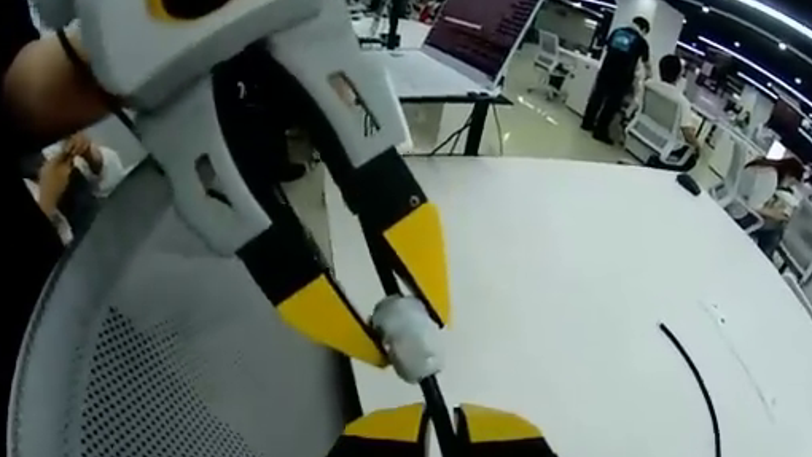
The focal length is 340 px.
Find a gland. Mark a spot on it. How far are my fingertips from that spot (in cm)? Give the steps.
Where the fingertips would meet: at (456, 412), depth ≈ 12.5 cm
Gland: at (406, 336), depth ≈ 10.8 cm
Forward = object depth − fingertip depth = 10.8 − 12.5 = -1.7 cm
Right of the fingertips ≈ -1.7 cm
Down from the fingertips ≈ -3.6 cm
Straight-line distance = √(forward² + right² + down²) = √((-1.7)² + (-1.7)² + (-3.6)²) = 4.3 cm
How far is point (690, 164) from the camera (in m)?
2.363
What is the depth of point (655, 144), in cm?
234.9
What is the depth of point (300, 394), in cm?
26.7
